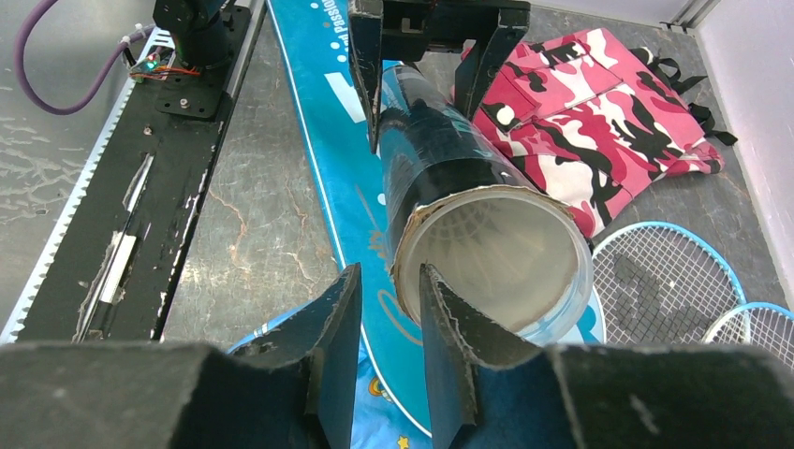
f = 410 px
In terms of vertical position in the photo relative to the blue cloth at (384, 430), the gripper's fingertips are further up.
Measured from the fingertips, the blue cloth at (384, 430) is 263 millimeters away.
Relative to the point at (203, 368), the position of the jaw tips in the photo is higher.
